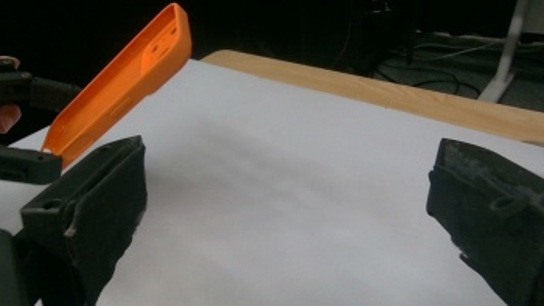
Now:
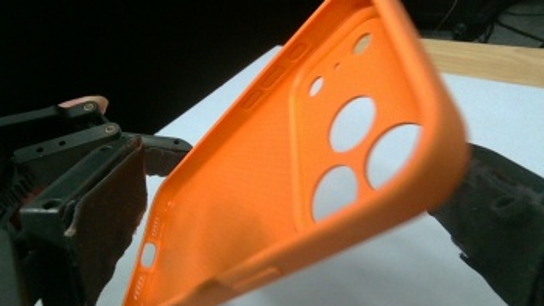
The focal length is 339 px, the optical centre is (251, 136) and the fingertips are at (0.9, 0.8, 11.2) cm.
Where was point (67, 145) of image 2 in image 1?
out of view
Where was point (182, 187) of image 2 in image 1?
[76, 114]
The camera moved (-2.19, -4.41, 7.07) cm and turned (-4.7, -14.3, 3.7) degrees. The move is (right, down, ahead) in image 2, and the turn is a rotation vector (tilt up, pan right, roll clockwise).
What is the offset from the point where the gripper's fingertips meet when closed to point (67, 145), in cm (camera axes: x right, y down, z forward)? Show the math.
Same point in image 1: out of view, so can't triangulate
Depth ≈ 16.4 cm
Right of the camera = (x - centre x) · depth / focal length = (67 - 251) · 16.4 / 339 = -8.9 cm
Down from the camera = (y - centre y) · depth / focal length = (145 - 136) · 16.4 / 339 = 0.4 cm
Offset = (right, down, depth) - fingertips = (-8.9, 0.4, 16.4) - (0.9, 0.8, 11.2) = (-9.8, -0.4, 5.2) cm
Would the fingertips close on that exact spot? no
